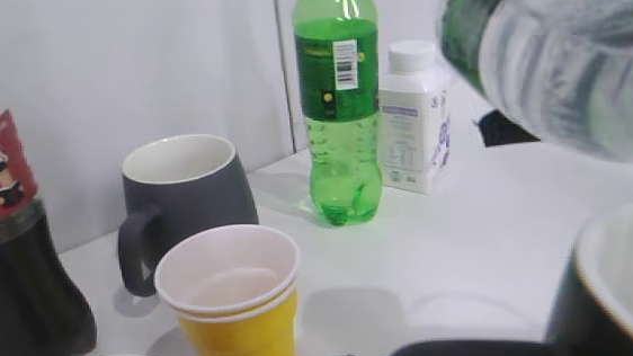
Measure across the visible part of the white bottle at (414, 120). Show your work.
Actual span ≈ 13.8 cm
Edge pixels: (414, 41), (414, 192)
Apparent span = 192 - 41 = 151 px
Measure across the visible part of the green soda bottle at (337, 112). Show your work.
Actual span ≈ 6.1 cm
Edge pixels: (303, 113), (379, 111)
Apparent span = √((379 - 303)² + (113 - 111)²) = 76 px
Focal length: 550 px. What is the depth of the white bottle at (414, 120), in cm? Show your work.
Depth = focal length × actual span / apparent span = 550 × 13.8 / 151 = 50.3 cm
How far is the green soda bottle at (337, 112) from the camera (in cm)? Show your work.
Depth = focal length × actual span / apparent span = 550 × 6.1 / 76 = 44.1 cm
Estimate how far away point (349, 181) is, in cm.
46.6
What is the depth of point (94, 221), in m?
0.479
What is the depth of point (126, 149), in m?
0.480
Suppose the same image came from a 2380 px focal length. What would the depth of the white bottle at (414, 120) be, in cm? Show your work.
Depth = focal length × actual span / apparent span = 2380 × 13.8 / 151 = 217.5 cm
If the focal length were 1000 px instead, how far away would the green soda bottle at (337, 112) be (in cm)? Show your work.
Depth = focal length × actual span / apparent span = 1000 × 6.1 / 76 = 80.3 cm
